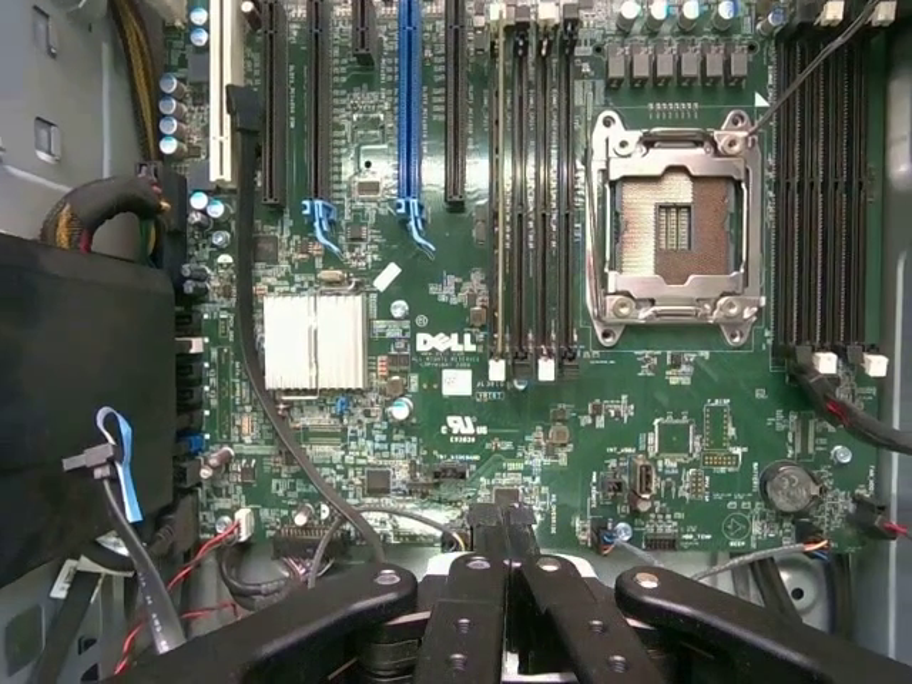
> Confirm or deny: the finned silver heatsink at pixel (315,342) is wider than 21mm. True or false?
True
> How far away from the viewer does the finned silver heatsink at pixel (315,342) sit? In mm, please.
251
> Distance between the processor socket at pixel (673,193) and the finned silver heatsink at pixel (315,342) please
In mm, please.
172
